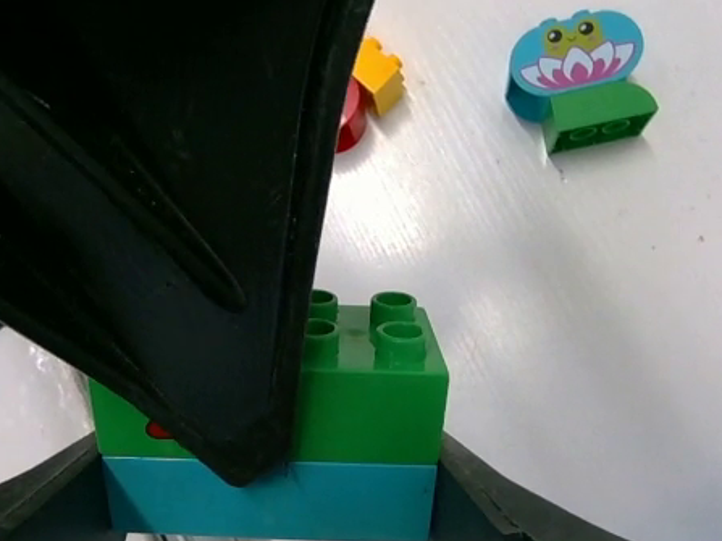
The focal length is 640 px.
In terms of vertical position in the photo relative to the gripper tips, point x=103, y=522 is further down.
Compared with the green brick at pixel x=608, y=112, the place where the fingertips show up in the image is lower.
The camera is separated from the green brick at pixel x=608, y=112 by 31.0cm.
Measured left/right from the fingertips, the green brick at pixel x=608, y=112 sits 15.8cm right.
